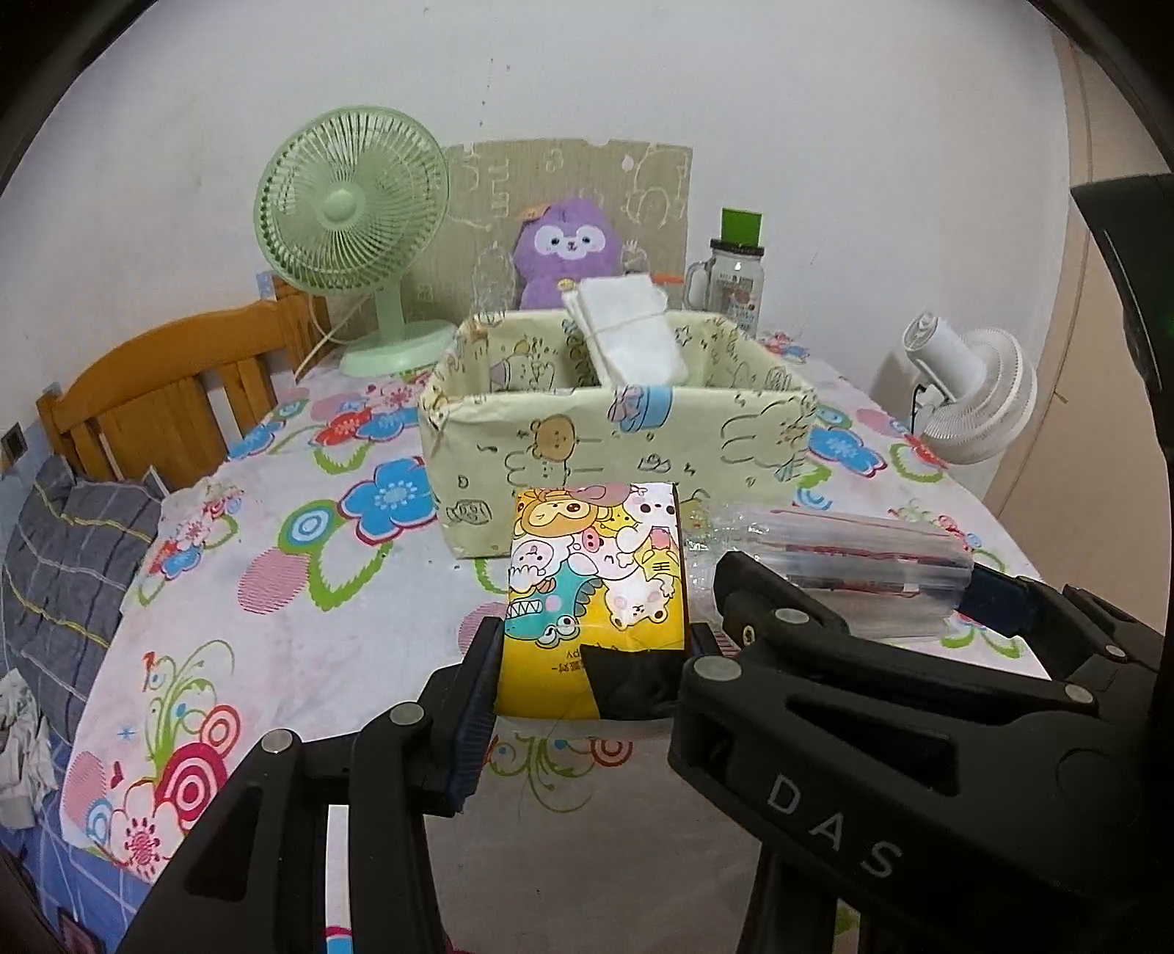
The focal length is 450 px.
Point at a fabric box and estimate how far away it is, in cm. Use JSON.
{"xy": [515, 412], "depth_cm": 18.6}
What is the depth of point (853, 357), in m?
0.729
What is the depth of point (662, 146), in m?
0.485
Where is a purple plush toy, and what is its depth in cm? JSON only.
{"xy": [569, 246], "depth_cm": 49.3}
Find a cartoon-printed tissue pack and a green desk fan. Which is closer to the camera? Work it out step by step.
Cartoon-printed tissue pack: at (596, 591), depth ≈ 11.3 cm
Green desk fan: at (352, 197), depth ≈ 30.7 cm
Depths: 11.3 < 30.7
Answer: cartoon-printed tissue pack
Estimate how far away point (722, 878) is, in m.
0.121
